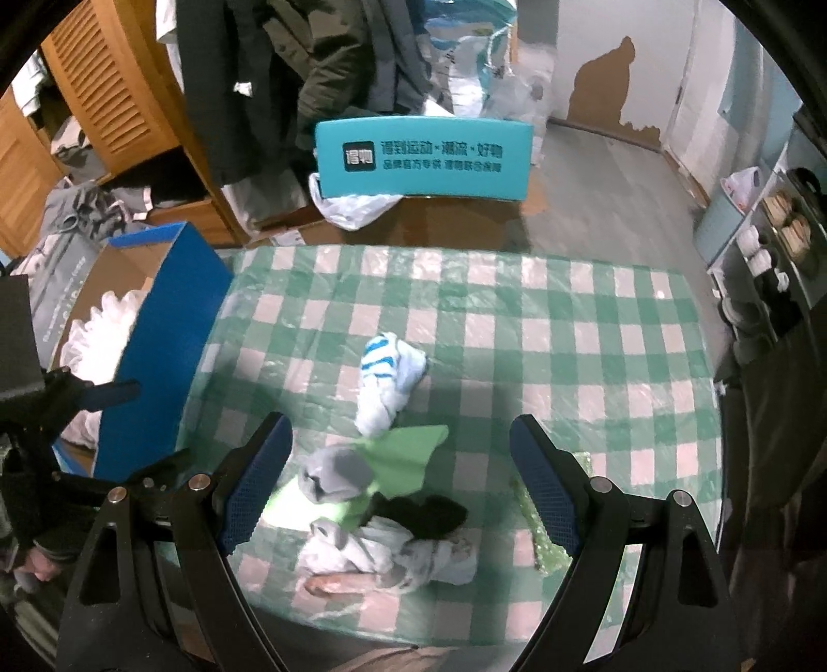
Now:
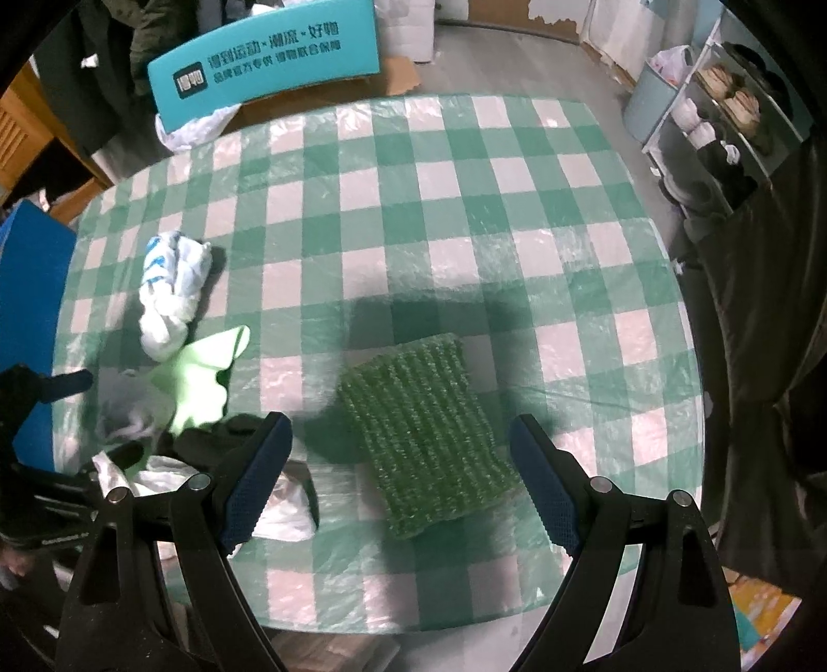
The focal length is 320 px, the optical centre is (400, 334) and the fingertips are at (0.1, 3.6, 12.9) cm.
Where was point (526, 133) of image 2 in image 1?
[644, 303]
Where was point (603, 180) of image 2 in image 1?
[686, 347]
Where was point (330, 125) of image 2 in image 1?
[516, 271]
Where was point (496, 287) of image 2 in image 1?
[613, 422]
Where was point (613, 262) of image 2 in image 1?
[682, 409]
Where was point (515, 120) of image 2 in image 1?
[638, 291]
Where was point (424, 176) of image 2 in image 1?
[579, 333]
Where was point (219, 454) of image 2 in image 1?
[438, 521]
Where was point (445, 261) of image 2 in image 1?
[587, 401]
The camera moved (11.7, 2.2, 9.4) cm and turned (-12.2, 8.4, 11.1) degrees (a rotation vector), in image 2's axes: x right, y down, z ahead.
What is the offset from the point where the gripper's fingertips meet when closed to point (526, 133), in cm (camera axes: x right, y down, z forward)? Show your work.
Same point in image 1: (644, 303)
Lens distortion: too large to triangulate
Estimated depth ≈ 22.1 cm
Right of the camera ≈ 10.9 cm
Down from the camera ≈ -17.4 cm
Offset = (right, down, depth) − fingertips = (10.9, -17.4, 22.1) − (0.1, 3.6, 12.9) = (10.8, -21.0, 9.2) cm
Between the fingers? no
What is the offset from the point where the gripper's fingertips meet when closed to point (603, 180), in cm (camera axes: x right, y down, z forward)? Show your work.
Same point in image 1: (686, 347)
Lens distortion: too large to triangulate
Estimated depth ≈ 20.1 cm
Right of the camera ≈ 16.7 cm
Down from the camera ≈ -12.6 cm
Offset = (right, down, depth) − fingertips = (16.7, -12.6, 20.1) − (0.1, 3.6, 12.9) = (16.6, -16.2, 7.2) cm
Between the fingers? no
